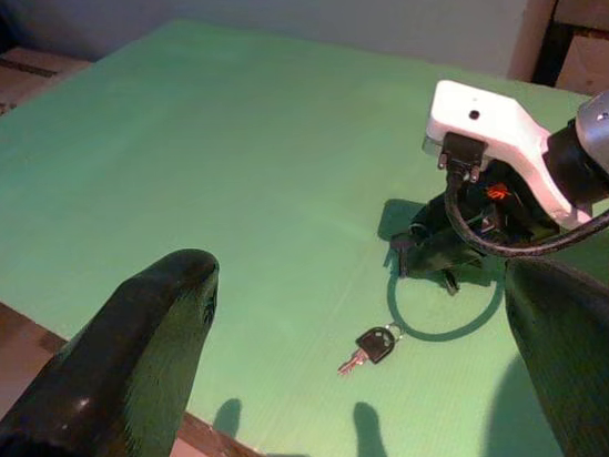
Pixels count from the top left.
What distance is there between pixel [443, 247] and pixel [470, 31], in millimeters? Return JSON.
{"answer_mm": 324}

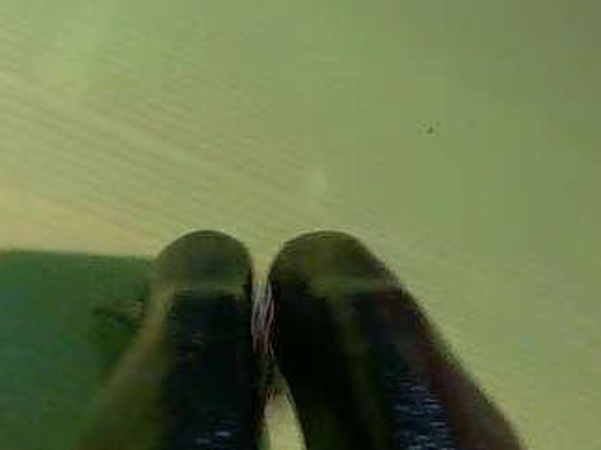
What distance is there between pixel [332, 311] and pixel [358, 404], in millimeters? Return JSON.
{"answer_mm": 10}

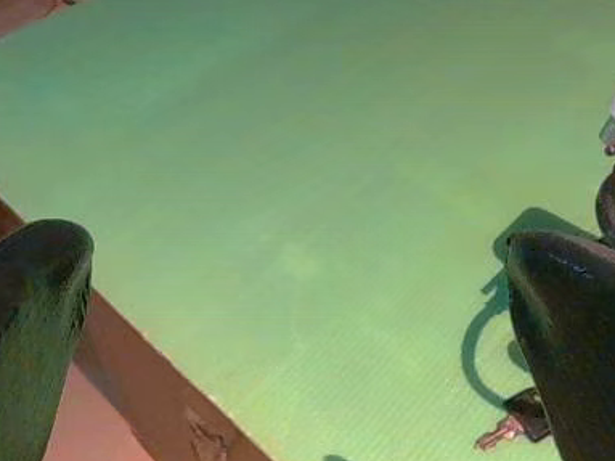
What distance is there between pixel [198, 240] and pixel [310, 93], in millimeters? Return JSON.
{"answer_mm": 148}

